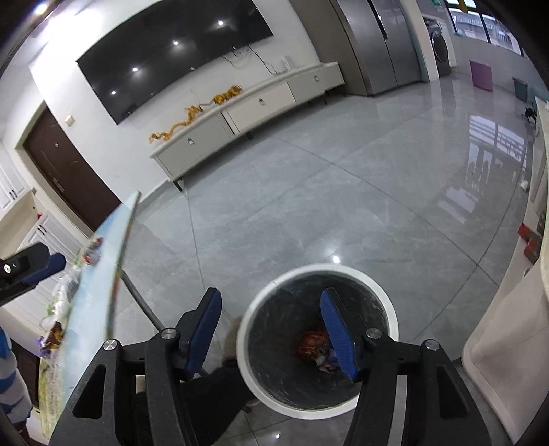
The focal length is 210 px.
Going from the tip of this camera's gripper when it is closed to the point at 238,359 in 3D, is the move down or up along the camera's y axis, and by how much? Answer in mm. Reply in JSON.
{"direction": "down", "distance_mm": 158}

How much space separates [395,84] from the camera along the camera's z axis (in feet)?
4.413

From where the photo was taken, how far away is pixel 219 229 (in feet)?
3.373

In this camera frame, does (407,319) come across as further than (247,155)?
No

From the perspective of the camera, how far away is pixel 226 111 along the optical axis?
1.389 meters

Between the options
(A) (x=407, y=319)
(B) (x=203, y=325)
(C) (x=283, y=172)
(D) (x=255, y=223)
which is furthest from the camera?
(C) (x=283, y=172)

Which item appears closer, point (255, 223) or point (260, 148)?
point (255, 223)

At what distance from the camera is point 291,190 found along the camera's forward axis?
983 mm

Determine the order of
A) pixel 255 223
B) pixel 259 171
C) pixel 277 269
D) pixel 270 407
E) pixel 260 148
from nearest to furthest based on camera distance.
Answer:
pixel 270 407
pixel 277 269
pixel 255 223
pixel 259 171
pixel 260 148

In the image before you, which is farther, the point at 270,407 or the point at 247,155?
the point at 247,155

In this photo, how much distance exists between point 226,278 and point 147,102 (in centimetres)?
163.4

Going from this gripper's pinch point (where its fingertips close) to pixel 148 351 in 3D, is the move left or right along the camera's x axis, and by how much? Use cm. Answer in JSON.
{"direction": "left", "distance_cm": 4.7}

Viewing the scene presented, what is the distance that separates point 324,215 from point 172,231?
945 mm

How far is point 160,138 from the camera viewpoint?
1.497 m

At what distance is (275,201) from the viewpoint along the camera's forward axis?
3.211ft

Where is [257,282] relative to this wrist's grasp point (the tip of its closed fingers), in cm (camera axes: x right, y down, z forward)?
(-4.6, 11.5, 60.1)

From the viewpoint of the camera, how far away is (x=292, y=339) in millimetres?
423

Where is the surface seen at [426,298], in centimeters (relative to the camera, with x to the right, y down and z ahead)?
(42.8, 16.3, 44.8)

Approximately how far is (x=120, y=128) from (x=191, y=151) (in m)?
0.757

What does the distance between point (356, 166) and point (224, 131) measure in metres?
1.081

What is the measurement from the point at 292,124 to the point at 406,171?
111.1 centimetres

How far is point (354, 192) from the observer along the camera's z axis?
807 mm

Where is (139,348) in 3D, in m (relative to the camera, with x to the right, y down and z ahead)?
(-0.054, 0.045, 0.066)

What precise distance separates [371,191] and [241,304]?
65.8 centimetres

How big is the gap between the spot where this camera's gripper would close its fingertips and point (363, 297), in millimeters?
248

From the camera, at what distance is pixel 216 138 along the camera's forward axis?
4.873 feet

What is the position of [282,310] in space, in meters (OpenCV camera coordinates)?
(0.023, 0.139, 0.395)
